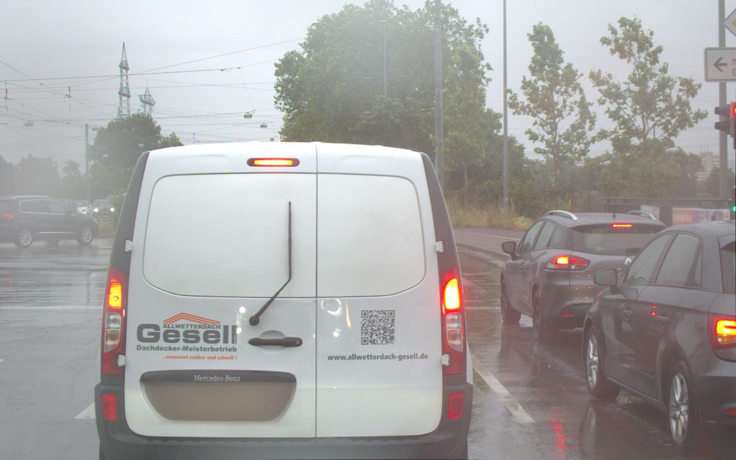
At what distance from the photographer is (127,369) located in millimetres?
5758

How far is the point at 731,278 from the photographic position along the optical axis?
7337 mm

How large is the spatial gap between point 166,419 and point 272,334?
22.9 inches

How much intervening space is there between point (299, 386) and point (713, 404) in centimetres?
269

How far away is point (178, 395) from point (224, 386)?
0.21 meters

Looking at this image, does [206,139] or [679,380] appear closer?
[206,139]

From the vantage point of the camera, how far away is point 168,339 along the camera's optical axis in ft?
19.0

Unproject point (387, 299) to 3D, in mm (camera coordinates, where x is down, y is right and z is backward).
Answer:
(325, 98, -5809)

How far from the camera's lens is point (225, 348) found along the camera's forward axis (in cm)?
573

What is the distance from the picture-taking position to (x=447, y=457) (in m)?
5.82

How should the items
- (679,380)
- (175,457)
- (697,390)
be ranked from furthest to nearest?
(679,380) → (697,390) → (175,457)

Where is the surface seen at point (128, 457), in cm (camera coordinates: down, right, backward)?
(101, -103, -571)

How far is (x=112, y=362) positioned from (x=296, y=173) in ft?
3.80

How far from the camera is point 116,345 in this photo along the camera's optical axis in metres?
5.80

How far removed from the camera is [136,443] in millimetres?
5692

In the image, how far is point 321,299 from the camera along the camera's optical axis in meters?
5.78

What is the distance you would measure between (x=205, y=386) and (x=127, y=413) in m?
0.37

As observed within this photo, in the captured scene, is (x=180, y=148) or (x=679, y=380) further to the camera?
(x=679, y=380)

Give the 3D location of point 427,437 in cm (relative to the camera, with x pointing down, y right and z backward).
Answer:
(93, 27, -580)

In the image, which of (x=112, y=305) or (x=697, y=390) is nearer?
(x=112, y=305)

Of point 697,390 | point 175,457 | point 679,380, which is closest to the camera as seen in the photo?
point 175,457

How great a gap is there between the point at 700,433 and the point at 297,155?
327 centimetres

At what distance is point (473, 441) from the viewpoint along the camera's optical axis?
583cm
